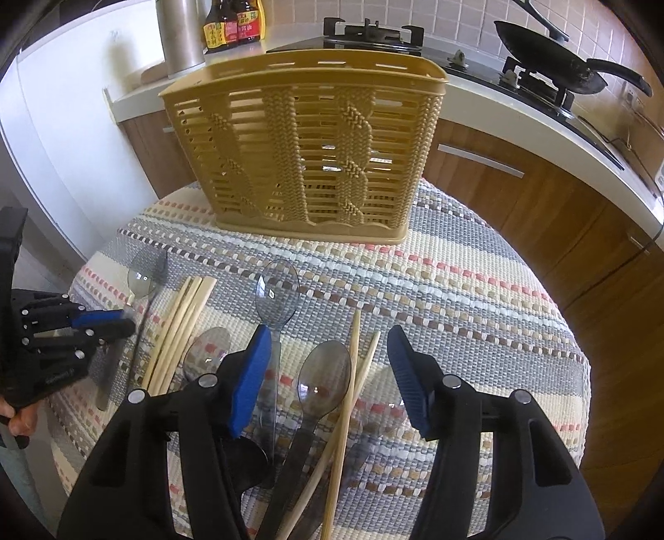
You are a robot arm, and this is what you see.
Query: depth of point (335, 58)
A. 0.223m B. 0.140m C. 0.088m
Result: B. 0.140m
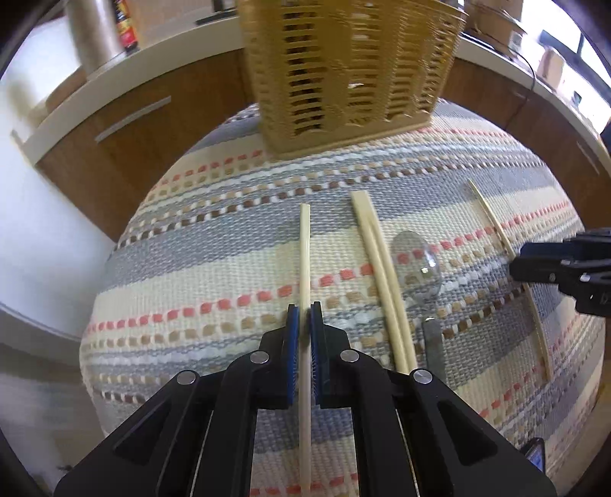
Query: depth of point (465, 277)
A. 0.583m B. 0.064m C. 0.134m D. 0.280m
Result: C. 0.134m
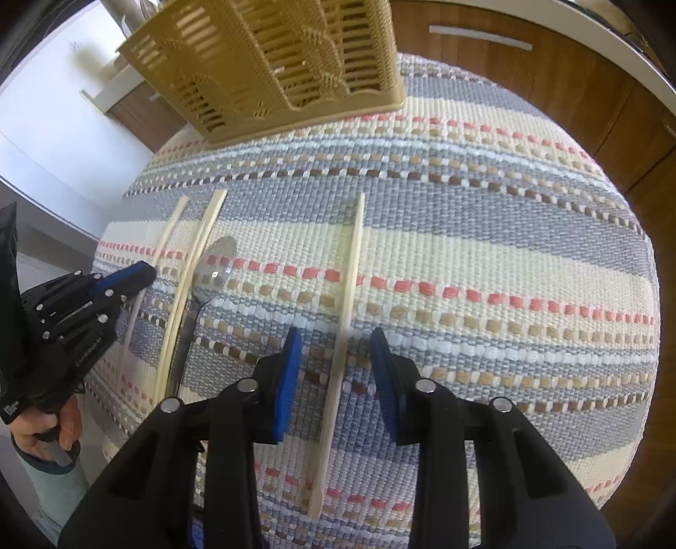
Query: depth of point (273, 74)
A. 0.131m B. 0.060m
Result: A. 0.131m
